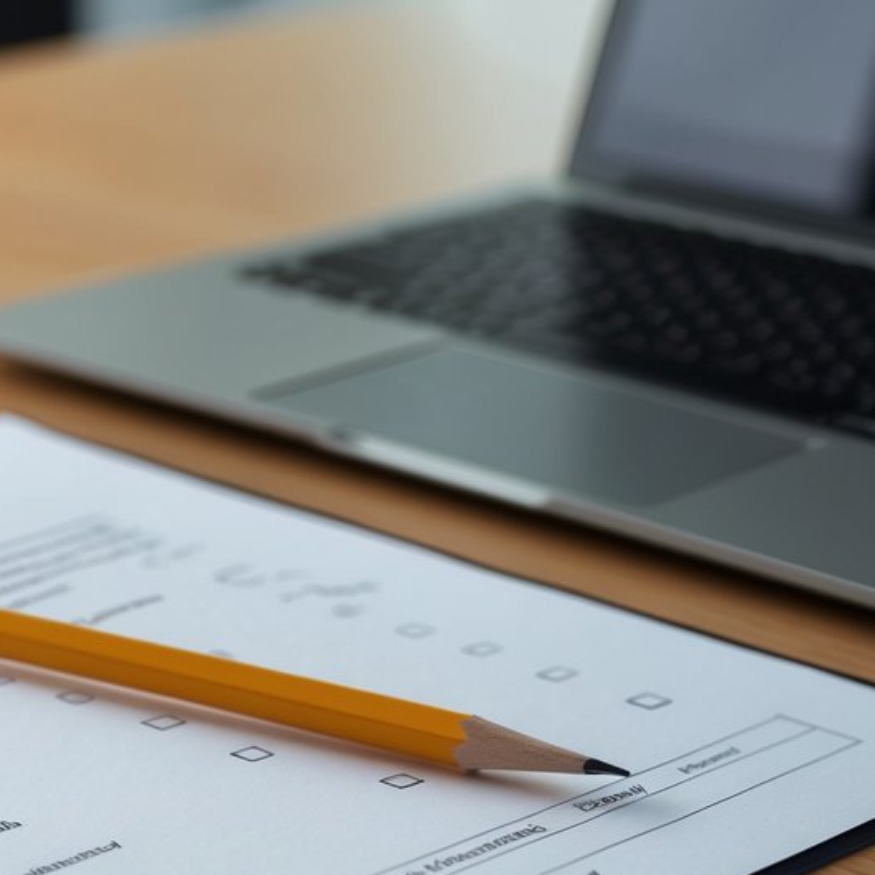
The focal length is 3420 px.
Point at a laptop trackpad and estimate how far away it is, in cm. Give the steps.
Location: (538, 427)
Edge pixels: (266, 393), (801, 449)
Span in pixels = sqrt((801 - 266)**2 + (449 - 393)**2) = 538 px
Actual span ~ 11.7 cm
Depth = focal length * actual span / span in pixels = 3420 * 11.7 / 538 = 74.4 cm
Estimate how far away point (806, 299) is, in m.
0.798
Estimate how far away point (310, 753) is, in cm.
62.1
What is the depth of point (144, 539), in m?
0.713
